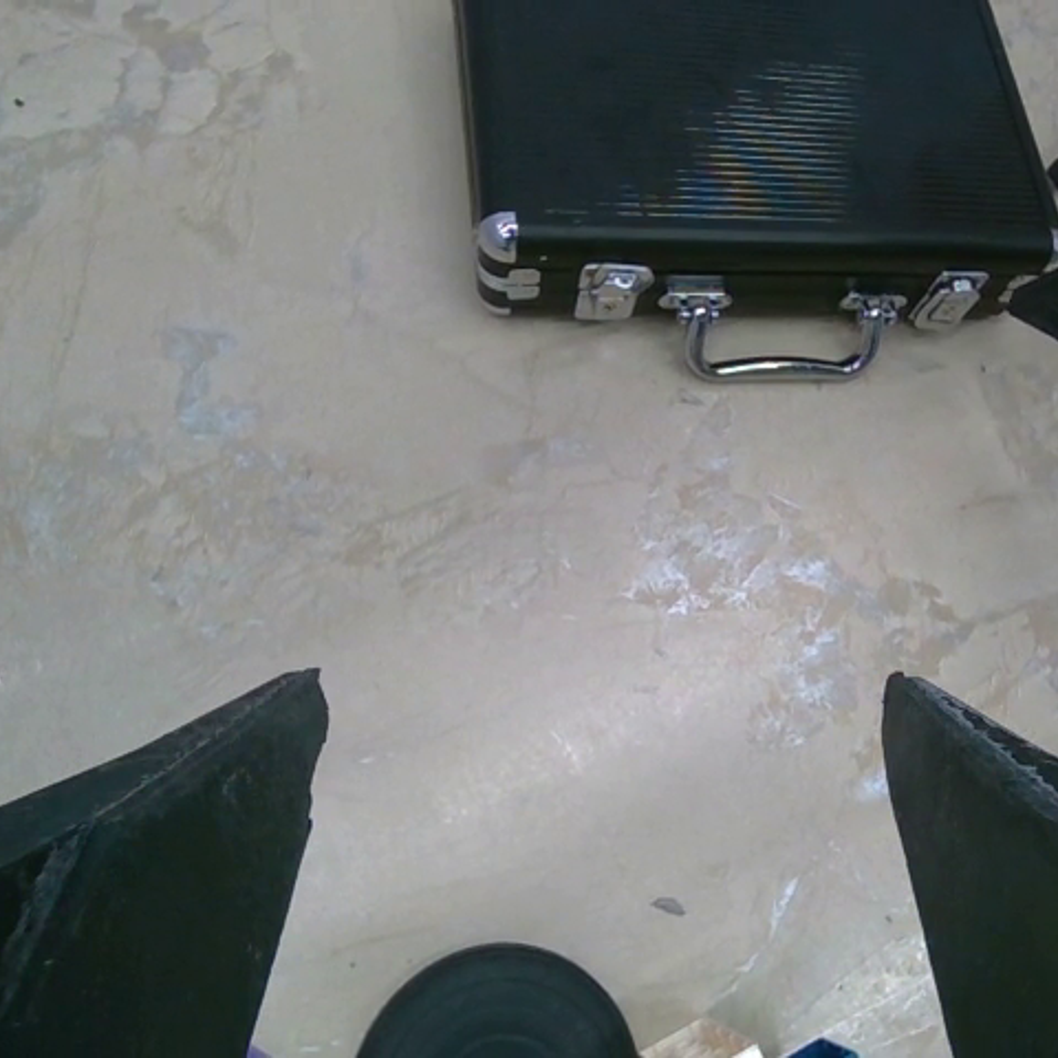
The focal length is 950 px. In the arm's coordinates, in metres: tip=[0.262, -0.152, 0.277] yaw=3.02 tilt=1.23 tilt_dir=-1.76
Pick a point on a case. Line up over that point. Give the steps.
Case: pixel (752, 155)
Spot straight below the gripper: (497, 829)
Offset right in the image ≈ 0.097 m
Offset up in the image ≈ 0.304 m
Image right, in the arm's axes = (cos(yaw), sin(yaw)) = (cos(3.02), sin(3.02)) = (-0.993, 0.121)
Image up, in the arm's axes = (-sin(yaw), cos(yaw)) = (-0.121, -0.993)
Move = offset right × image right + offset up × image up = 0.097 × (-0.993, 0.121) + 0.304 × (-0.121, -0.993) = (-0.133, -0.290) m
Goal = tip + move = (0.262, -0.152) + (-0.133, -0.290) = (0.129, -0.442) m
Distance to move = √((-0.133)² + (-0.290)²) = 0.319 m
Lined up to begin with (within 0.02 m)? 0.319 ≥ 0.02, so no
